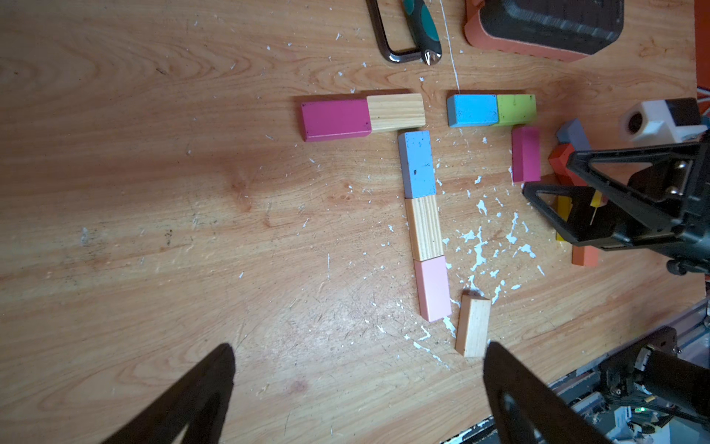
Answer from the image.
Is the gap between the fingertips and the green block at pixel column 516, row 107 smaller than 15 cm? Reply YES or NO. NO.
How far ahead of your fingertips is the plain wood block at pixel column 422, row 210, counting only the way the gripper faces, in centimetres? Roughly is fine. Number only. 16
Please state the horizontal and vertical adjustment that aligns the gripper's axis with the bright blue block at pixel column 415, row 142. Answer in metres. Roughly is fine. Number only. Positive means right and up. (0.06, 0.04)
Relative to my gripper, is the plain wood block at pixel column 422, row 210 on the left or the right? right
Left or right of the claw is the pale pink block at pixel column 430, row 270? right
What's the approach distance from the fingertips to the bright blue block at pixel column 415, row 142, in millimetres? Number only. 185
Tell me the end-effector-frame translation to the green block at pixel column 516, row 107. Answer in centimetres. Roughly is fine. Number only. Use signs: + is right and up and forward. (18, 6, 25)
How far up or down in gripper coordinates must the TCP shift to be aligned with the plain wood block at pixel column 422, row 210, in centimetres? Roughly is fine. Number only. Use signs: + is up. -2
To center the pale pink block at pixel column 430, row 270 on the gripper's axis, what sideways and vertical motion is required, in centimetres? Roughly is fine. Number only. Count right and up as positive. (7, -7)
